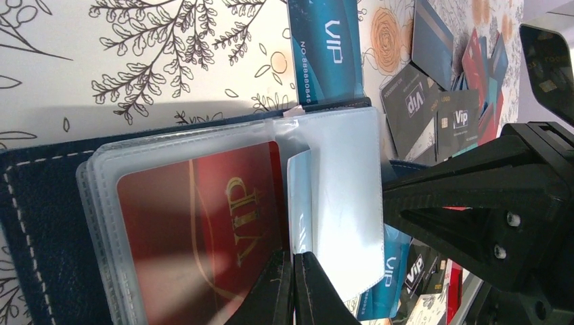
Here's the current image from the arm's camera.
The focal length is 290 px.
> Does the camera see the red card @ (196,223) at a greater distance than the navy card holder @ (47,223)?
yes
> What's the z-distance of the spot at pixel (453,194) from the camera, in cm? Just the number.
14.0
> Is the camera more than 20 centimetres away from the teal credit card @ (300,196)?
no
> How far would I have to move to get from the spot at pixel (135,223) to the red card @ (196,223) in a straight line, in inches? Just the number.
0.7
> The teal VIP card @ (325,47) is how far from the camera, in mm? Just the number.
140
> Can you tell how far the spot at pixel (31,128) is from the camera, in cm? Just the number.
6.9
